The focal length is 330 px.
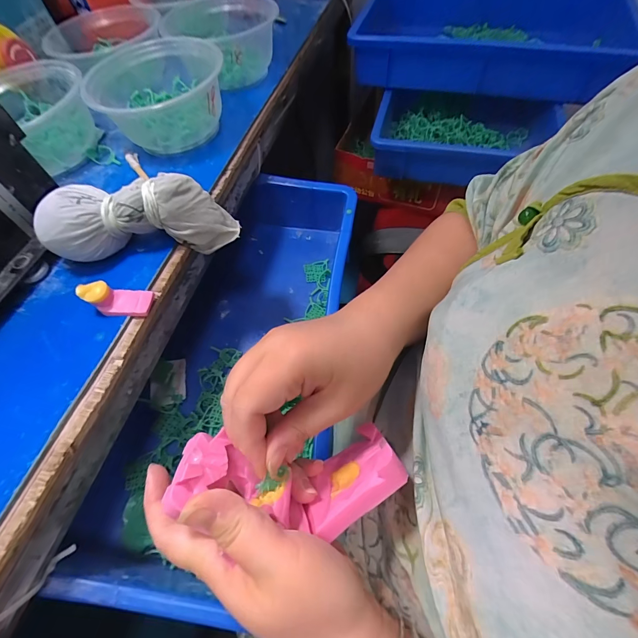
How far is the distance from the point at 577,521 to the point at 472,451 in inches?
1.67

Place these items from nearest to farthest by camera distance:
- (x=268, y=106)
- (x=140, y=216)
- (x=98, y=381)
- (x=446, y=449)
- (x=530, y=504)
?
(x=530, y=504) → (x=446, y=449) → (x=98, y=381) → (x=140, y=216) → (x=268, y=106)

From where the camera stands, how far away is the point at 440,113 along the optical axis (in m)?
0.620

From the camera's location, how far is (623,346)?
134 mm

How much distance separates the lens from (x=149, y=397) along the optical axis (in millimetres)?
353

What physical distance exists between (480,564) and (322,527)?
7.8 centimetres

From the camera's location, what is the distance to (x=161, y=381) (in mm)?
363

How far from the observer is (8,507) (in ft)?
0.625

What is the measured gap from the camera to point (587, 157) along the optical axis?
0.181 metres

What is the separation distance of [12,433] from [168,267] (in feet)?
0.496

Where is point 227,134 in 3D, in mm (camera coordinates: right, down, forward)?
(-105, -212, 380)

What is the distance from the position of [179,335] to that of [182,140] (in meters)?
0.210

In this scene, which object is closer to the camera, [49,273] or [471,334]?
[471,334]

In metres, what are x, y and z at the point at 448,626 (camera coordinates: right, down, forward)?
(0.056, 0.132, 0.142)

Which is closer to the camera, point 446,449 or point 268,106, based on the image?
point 446,449

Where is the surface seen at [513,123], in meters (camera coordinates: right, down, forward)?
(0.348, -0.349, 0.591)

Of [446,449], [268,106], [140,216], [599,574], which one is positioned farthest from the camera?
[268,106]

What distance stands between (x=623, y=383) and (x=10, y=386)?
349mm

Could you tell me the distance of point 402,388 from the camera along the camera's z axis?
26.5 centimetres

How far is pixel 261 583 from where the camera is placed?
0.466ft

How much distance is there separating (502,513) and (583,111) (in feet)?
0.769

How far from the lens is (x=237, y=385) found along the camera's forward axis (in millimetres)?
176
